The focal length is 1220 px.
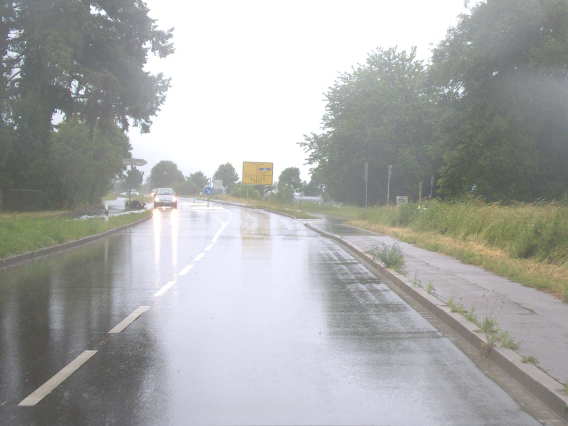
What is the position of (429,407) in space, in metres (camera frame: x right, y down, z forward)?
(1.05, 1.39, 8.76)

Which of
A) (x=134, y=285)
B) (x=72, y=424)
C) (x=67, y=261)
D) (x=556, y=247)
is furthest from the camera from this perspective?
(x=134, y=285)

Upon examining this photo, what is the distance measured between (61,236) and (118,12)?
30657 mm

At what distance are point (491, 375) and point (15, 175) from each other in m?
49.7

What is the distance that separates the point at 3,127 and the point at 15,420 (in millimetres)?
46894

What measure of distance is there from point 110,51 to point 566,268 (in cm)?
3858

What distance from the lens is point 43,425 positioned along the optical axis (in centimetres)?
813

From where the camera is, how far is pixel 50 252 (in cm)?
2770

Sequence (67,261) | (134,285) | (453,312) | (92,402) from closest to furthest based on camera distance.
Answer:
(92,402), (453,312), (67,261), (134,285)

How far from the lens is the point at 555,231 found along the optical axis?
23.3 m

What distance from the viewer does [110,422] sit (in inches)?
319

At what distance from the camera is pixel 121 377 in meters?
9.91

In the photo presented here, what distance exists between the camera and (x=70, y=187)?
193 ft

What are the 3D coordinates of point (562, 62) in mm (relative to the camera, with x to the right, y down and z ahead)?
(14806, -7977, 64534)

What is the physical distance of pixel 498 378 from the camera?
36.4ft

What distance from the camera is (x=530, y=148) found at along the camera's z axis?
67.5 m

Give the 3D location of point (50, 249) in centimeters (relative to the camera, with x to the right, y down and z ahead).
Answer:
(-535, 83, 2801)

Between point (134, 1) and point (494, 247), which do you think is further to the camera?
point (134, 1)

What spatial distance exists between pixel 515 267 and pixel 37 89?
41438mm

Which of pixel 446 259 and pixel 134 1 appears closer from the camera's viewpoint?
pixel 446 259

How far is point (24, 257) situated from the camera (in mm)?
25298

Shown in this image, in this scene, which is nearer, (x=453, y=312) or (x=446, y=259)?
(x=453, y=312)

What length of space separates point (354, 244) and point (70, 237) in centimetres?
789
